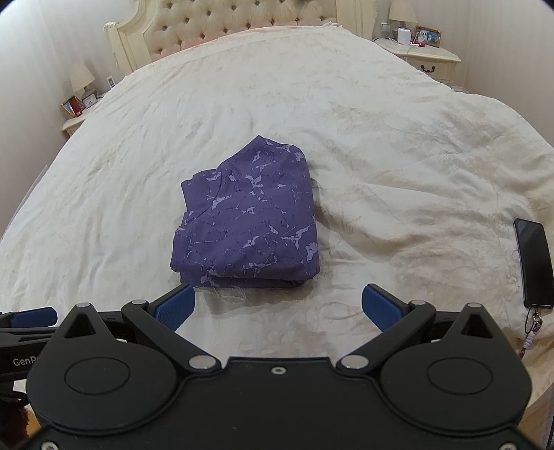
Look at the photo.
**distance from camera to pixel 127,220? A rough figure will do.**
Depth: 20 inches.

**What's the depth to pixel 90,266? A rough figure will do.**
The camera is 17 inches from pixel 90,266.

**From pixel 350,234, how far is pixel 438,225? A rough figure will do.**
Best guess: 5 inches.

